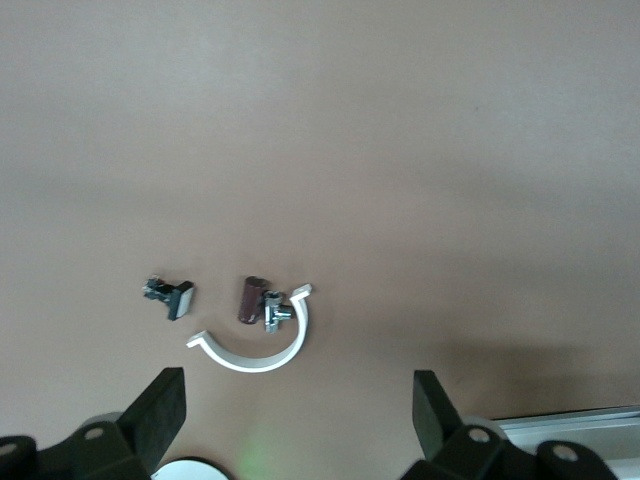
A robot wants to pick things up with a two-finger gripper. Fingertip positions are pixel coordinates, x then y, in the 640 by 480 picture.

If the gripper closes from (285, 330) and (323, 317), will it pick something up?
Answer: Yes

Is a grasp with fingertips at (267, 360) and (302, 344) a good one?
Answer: No

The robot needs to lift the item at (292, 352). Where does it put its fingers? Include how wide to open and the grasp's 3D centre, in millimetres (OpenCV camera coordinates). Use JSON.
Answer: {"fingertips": [[276, 335], [293, 368]], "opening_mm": 61, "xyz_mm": [-56, 159, 569]}

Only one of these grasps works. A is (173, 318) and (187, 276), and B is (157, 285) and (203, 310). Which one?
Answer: A

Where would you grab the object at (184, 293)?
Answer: [[145, 302], [200, 284]]

